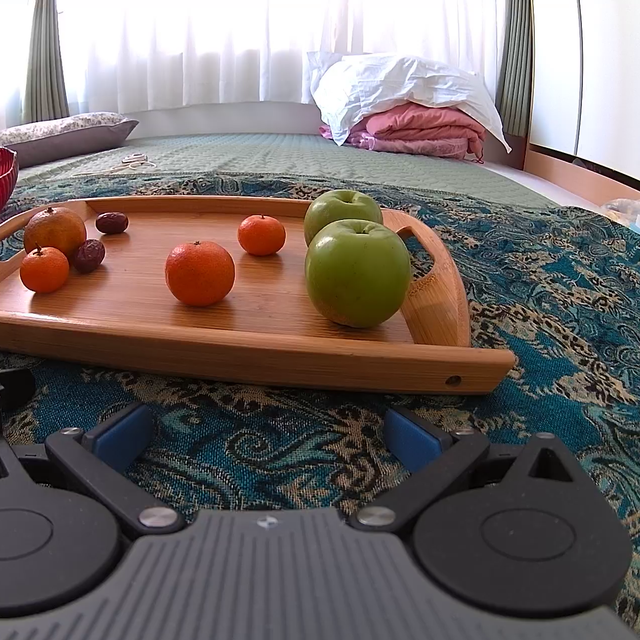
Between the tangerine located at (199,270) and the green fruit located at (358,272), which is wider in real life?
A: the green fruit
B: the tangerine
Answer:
A
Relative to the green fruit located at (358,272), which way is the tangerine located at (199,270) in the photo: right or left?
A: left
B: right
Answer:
A
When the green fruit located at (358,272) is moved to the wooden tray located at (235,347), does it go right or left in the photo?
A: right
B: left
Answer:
B
